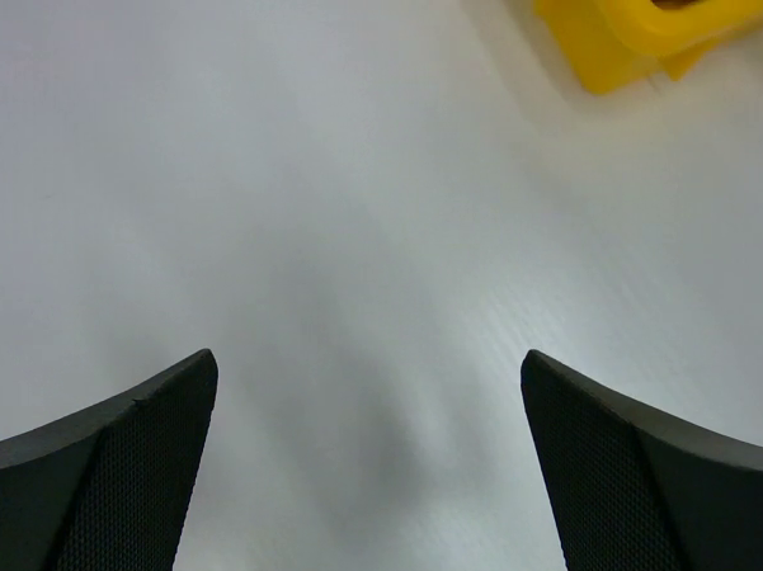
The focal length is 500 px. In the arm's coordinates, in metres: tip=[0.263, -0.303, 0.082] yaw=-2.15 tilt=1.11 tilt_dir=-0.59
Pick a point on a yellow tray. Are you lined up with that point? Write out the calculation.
Yellow tray: at (616, 41)
Going straight down, the gripper lands at: (365, 386)
Gap right in the image: about 0.107 m
Gap up in the image: about 0.144 m
Image right, in the arm's axes = (cos(yaw), sin(yaw)) = (cos(-2.15), sin(-2.15)) = (-0.547, -0.837)
Image up, in the arm's axes = (-sin(yaw), cos(yaw)) = (0.837, -0.547)
Move = gap right * image right + gap up * image up = 0.107 * (-0.547, -0.837) + 0.144 * (0.837, -0.547) = (0.062, -0.168) m
Goal = tip + move = (0.263, -0.303) + (0.062, -0.168) = (0.325, -0.471) m
Distance to move = sqrt(0.062^2 + (-0.168)^2) = 0.179 m
Lined up (within 0.02 m)? 0.179 >= 0.02, so no
